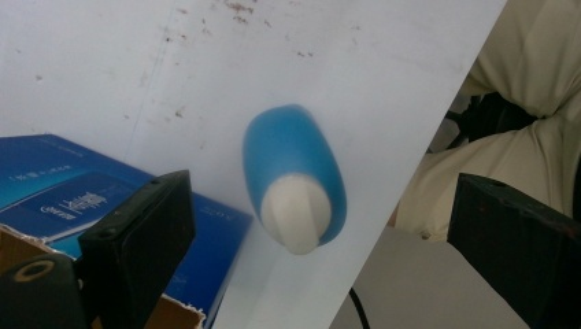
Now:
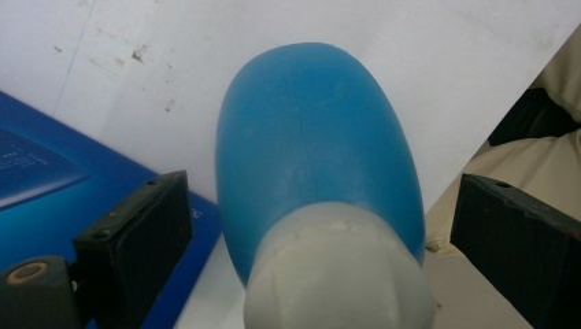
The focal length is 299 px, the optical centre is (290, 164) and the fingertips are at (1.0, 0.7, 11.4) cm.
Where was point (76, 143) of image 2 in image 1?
[142, 177]
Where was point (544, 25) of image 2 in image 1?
[454, 56]
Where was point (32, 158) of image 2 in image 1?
[123, 188]
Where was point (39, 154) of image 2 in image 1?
[125, 185]
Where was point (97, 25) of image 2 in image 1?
[152, 97]
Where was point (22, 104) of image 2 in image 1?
[104, 156]
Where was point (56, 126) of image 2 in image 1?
[128, 168]
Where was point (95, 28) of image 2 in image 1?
[150, 99]
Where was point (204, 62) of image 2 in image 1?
[224, 112]
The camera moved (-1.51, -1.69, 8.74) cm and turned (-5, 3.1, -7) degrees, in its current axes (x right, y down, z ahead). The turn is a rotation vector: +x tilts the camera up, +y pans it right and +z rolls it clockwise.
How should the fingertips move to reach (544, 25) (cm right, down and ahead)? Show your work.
Same point in image 1: (454, 56)
Lens distortion: small
Corrected for the turn = (454, 56) rotated by (5, -3.1, 7) degrees = (452, 49)
Shift in x = 452 − 544 = -92 px
Pixels from centre = 452 − 290 = 162 px
Depth = (focal length × move right − pixels from centre × move ahead) / shift = (299 × (-1.51) − 162 × 8.74) / (-92) = (-451.49 − 1415.88) / (-92) = -1867.37 / (-92) = 20.3 cm
Right of the camera ≈ 17.4 cm
Down from the camera ≈ -9.6 cm
Offset = (right, down, depth) − fingertips = (17.4, -9.6, 20.3) − (1.0, 0.7, 11.4) = (16.4, -10.3, 8.9) cm
Between the fingers? no
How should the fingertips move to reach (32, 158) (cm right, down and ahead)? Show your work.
Same point in image 1: (123, 188)
Lens distortion: small
Corrected for the turn = (123, 188) rotated by (5, -3.1, 7) degrees = (101, 140)
Shift in x = 101 − 32 = 69 px
Pixels from centre = 101 − 290 = -189 px
Depth = (focal length × move right − pixels from centre × move ahead) / shift = (299 × (-1.51) − (-189) × 8.74) / 69 = (-451.49 − (-1651.86)) / 69 = 1200.37 / 69 = 17.4 cm
Right of the camera ≈ -15.3 cm
Down from the camera ≈ -0.4 cm
Offset = (right, down, depth) − fingertips = (-15.3, -0.4, 17.4) − (1.0, 0.7, 11.4) = (-16.3, -1.1, 6.0) cm
Between the fingers? no
